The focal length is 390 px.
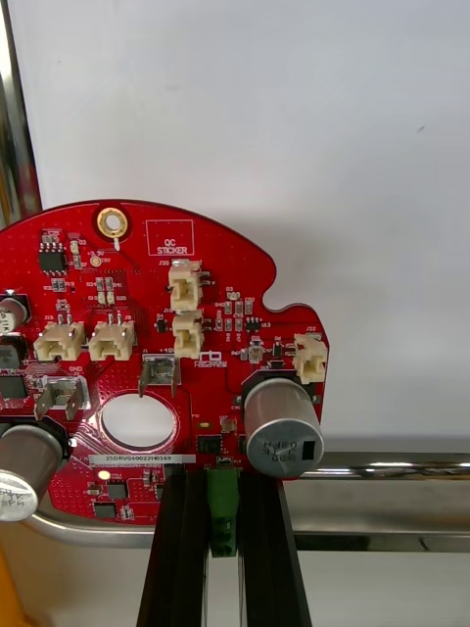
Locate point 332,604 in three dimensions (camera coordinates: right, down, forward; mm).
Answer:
(62, 176, 222)

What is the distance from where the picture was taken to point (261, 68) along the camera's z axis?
0.11 m

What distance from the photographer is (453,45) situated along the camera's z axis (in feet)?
0.36

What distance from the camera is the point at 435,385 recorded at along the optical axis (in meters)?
0.16

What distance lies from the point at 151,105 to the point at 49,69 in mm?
31

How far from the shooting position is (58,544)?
0.648ft

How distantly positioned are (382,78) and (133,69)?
7.4 centimetres

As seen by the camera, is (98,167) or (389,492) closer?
(98,167)

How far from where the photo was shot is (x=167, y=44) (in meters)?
0.11

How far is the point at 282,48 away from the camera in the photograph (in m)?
0.11

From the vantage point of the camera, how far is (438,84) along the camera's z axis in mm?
114

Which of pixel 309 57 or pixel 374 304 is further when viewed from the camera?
pixel 374 304

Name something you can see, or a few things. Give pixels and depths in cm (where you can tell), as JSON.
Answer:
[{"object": "shiny metal tray", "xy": [392, 466], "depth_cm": 16.4}, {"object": "round red circuit board", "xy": [148, 322], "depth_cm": 8.8}, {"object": "small green block", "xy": [222, 510]}]

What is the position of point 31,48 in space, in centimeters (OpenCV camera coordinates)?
(-5.6, -7.4, 11.0)

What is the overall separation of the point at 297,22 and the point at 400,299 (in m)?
0.10

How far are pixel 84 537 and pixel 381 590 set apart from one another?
175mm

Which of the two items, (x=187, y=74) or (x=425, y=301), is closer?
(x=187, y=74)

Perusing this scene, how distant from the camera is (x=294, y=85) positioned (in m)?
0.11
